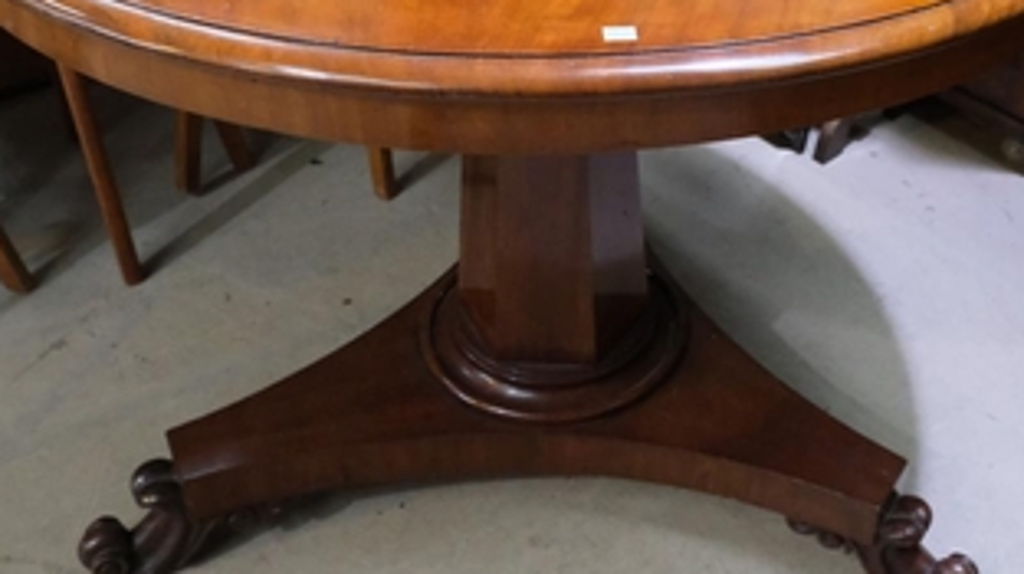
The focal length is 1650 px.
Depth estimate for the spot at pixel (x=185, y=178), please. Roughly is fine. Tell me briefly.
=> About 2.1 m from the camera.
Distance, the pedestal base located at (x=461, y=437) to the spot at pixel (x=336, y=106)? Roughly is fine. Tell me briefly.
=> Approximately 0.6 m.
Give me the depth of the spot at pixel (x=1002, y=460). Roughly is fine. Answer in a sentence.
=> The camera is 1.8 m from the spot at pixel (x=1002, y=460).
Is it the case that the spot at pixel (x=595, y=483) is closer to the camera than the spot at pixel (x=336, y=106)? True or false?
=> false
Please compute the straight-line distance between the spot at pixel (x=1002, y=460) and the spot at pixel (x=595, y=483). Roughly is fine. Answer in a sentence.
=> It comes to 0.4 m.
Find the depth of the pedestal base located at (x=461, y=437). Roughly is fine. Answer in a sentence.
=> It's roughly 1.7 m from the lens.
